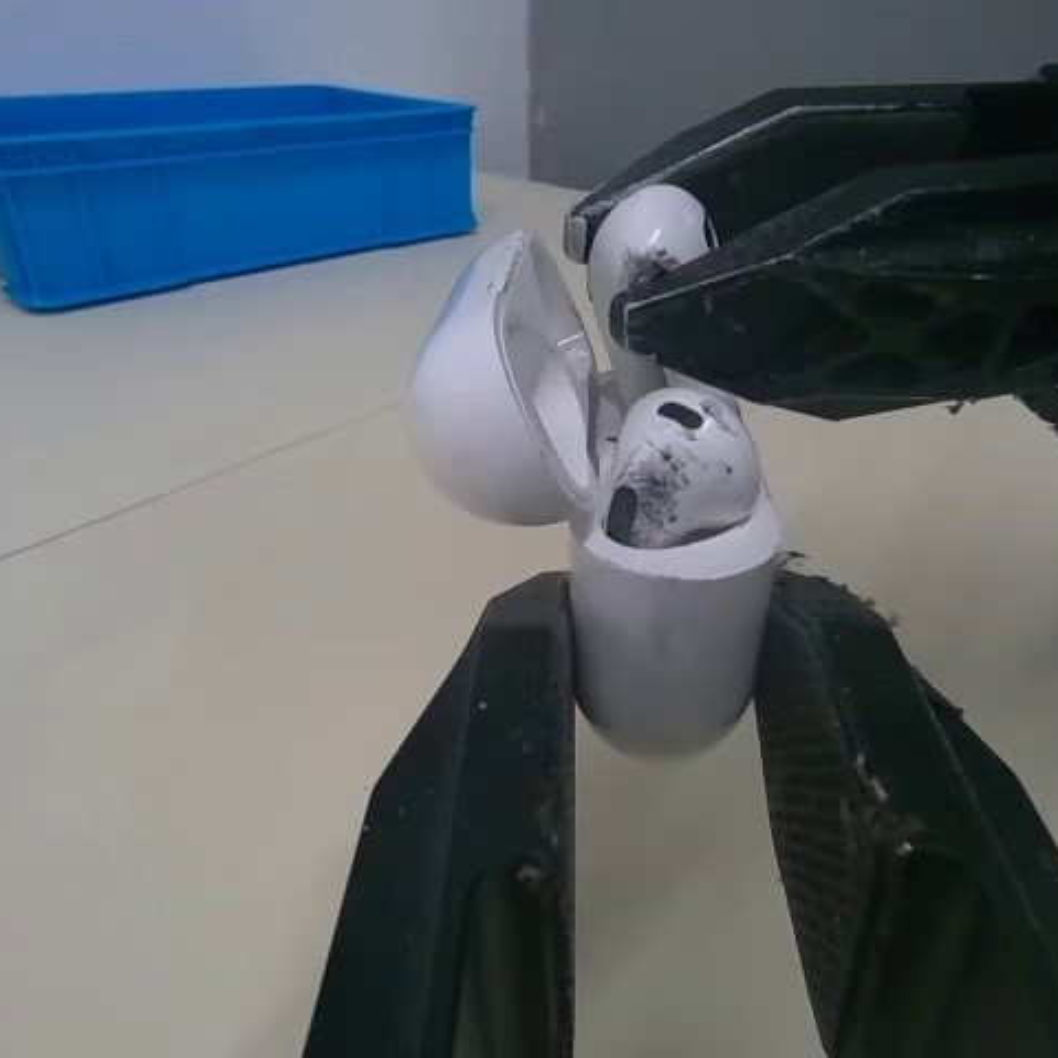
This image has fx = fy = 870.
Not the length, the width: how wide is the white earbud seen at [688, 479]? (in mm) 13 millimeters
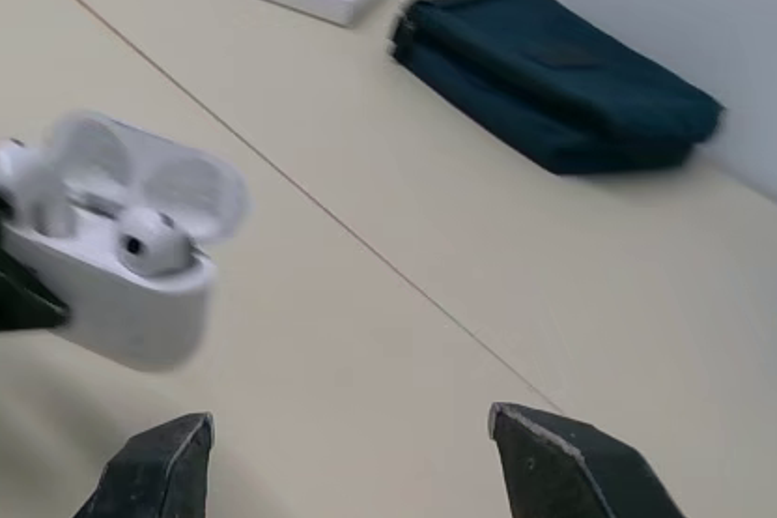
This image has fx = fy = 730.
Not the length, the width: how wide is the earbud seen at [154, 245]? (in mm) 15 millimeters
